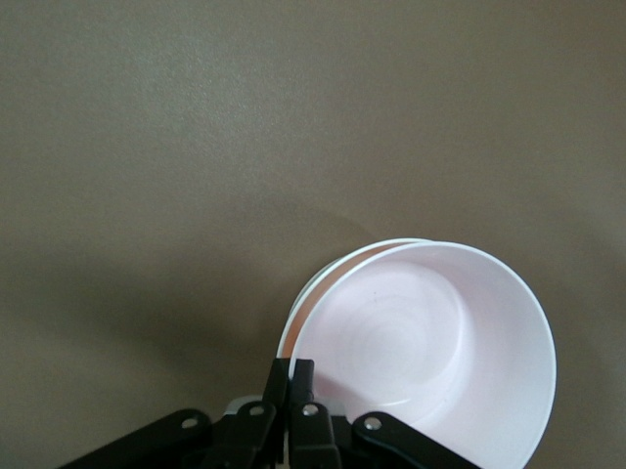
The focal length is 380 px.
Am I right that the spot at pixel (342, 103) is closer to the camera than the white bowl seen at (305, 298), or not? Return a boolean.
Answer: False
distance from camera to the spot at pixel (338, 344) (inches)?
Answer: ~7.1 in.
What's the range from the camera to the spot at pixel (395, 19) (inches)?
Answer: ~8.0 in.
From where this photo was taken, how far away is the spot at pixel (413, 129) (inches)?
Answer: ~8.3 in.
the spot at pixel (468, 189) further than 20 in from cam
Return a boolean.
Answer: False
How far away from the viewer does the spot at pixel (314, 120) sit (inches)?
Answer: ~7.8 in.
